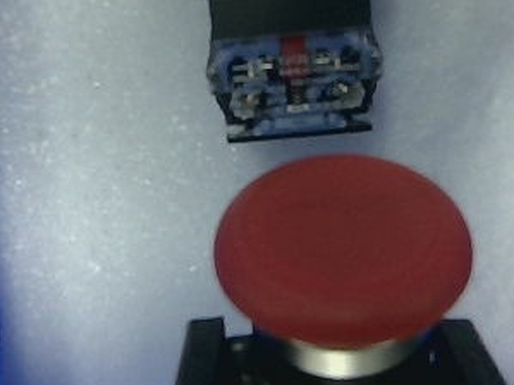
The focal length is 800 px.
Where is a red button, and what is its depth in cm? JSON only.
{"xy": [342, 251], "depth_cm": 13.5}
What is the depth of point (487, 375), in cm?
12.5
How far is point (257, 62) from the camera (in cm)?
17.3
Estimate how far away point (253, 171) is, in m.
0.215
